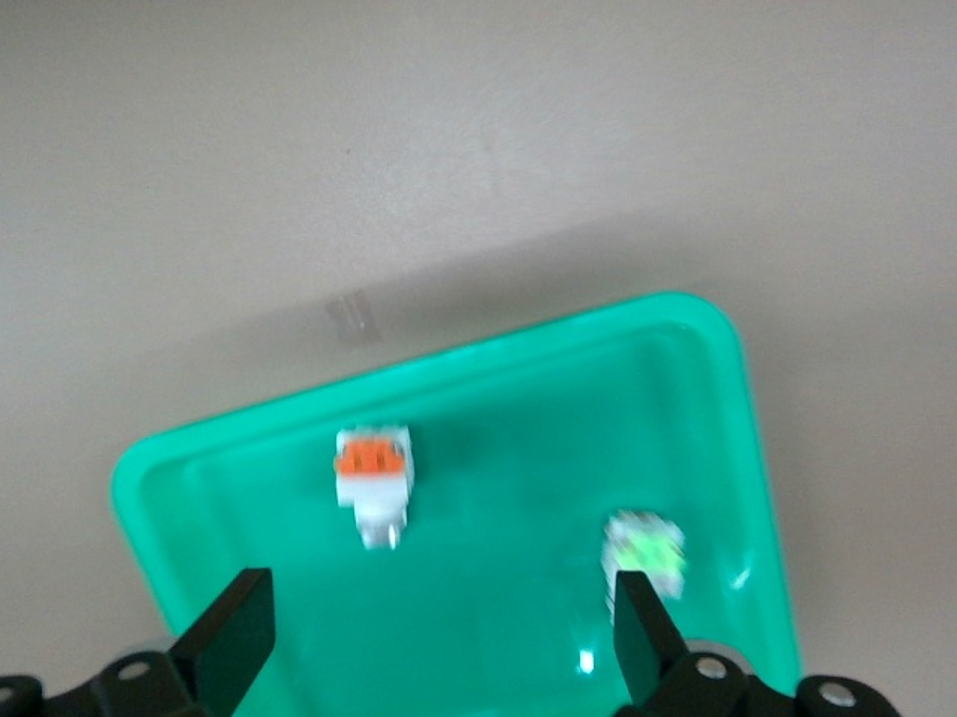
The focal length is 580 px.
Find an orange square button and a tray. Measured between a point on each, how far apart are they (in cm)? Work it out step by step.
Orange square button: at (371, 471), depth ≈ 29.6 cm
Tray: at (524, 374), depth ≈ 31.5 cm
Difference in the image plane ≈ 9.3 cm
Depth difference = 31.5 - 29.6 = 1.9 cm
Straight-line distance = √(difference in the image plane² + depth difference²) = √(9.3² + 1.9²) = 9.5 cm
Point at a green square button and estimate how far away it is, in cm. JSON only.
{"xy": [643, 550], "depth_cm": 30.9}
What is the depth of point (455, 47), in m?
0.280
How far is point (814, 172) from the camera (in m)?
0.292
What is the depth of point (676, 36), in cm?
27.8
